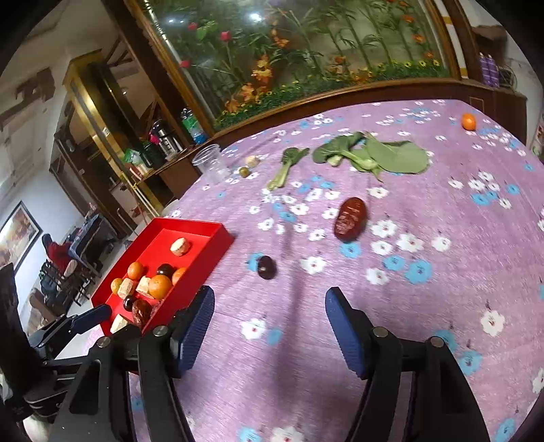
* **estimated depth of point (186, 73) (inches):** 43.6
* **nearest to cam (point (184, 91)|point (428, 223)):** point (428, 223)
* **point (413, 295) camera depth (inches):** 5.3
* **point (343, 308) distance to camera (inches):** 3.5
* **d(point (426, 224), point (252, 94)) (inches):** 53.5
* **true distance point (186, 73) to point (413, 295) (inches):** 68.0
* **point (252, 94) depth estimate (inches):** 45.0
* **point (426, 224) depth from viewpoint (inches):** 6.7
